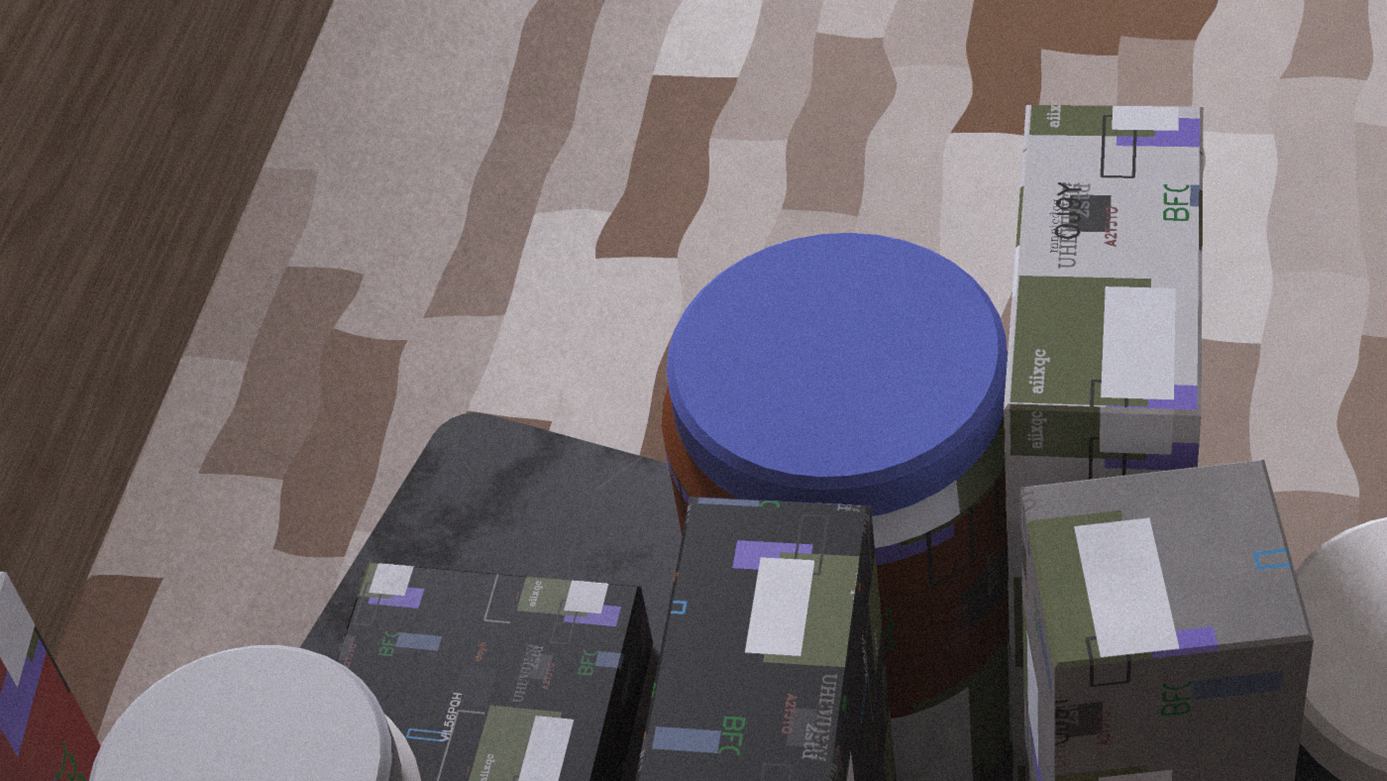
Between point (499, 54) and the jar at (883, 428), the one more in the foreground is the jar at (883, 428).
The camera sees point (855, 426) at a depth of 53.6 cm.
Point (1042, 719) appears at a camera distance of 46.5 cm.
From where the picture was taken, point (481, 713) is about 63.5 cm away.
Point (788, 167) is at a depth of 79.4 cm.
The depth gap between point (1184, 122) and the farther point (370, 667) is 13.6 cm.
